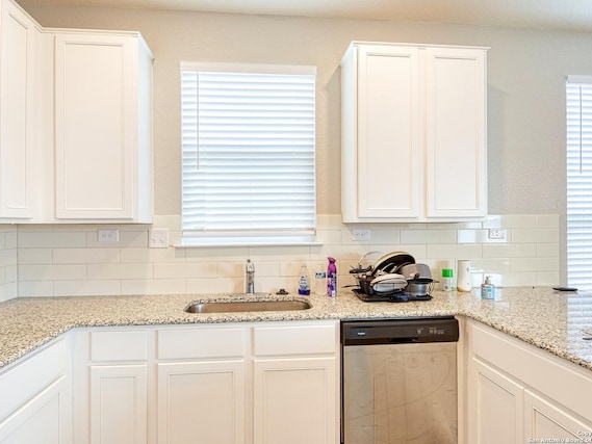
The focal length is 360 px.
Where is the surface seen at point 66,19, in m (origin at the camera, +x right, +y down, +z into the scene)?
(-1.45, -1.28, 2.27)

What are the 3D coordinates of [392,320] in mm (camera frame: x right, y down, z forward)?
(494, 505, 1858)

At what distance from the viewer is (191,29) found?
7.74ft

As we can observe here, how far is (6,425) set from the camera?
1.26 meters

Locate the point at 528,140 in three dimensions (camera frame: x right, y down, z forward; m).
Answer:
(1.64, -0.58, 2.59)

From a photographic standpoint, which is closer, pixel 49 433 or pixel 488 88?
pixel 49 433

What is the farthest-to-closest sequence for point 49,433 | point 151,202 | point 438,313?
point 151,202 > point 438,313 > point 49,433

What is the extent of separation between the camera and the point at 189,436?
176cm

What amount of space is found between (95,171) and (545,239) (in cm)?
297

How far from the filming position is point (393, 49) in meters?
2.17

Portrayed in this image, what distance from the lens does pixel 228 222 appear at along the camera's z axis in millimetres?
2389

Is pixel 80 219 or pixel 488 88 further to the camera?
pixel 488 88

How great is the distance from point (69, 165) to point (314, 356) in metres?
1.67

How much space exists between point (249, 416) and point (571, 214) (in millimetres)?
2585

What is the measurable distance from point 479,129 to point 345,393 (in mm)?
1723

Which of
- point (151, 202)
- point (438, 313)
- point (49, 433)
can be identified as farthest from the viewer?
point (151, 202)

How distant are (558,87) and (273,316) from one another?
2.59 meters

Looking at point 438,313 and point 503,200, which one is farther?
point 503,200

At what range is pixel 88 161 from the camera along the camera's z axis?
6.52ft

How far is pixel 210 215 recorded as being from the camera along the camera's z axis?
2377 mm

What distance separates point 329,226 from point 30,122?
1.80m

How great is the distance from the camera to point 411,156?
7.23ft

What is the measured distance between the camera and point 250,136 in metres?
2.41
